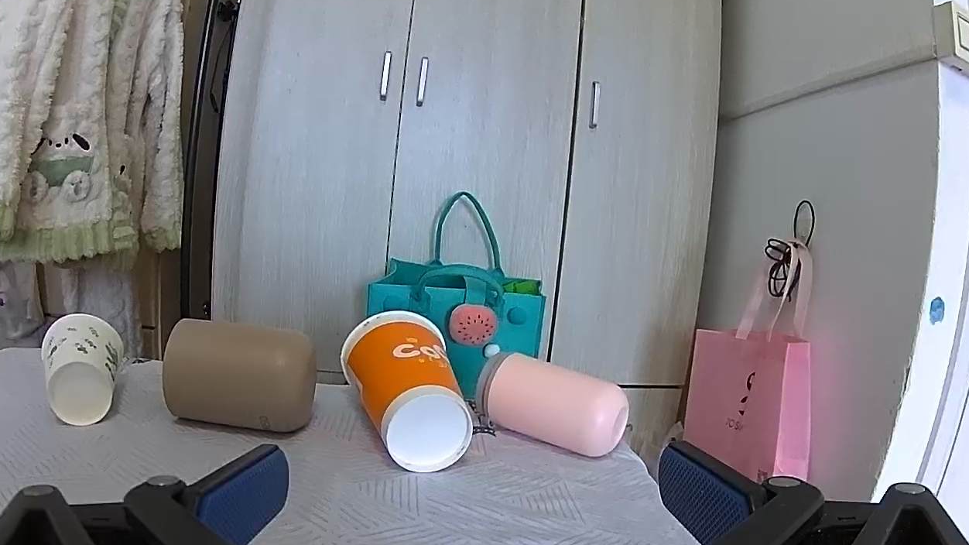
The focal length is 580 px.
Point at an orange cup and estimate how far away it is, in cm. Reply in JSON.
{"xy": [393, 357], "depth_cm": 41.4}
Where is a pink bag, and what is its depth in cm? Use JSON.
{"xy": [750, 406], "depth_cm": 88.9}
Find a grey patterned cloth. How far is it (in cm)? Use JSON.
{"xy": [526, 524], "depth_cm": 32.3}
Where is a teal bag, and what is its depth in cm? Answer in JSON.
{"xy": [501, 318], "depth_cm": 95.7}
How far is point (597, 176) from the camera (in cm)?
115.5
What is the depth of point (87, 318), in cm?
39.2
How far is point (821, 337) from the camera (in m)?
0.816
